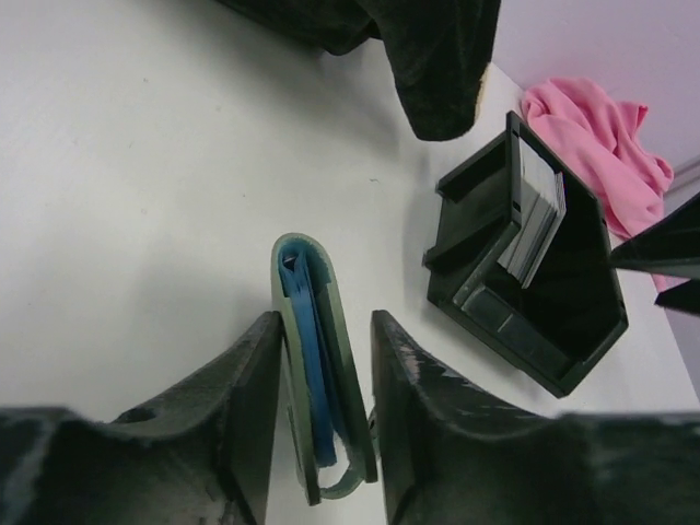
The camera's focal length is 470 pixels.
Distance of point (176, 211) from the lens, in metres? 0.231
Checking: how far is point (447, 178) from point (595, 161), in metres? 0.314
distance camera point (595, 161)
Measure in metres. 0.604
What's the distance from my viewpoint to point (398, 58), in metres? 0.259
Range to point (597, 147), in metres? 0.606
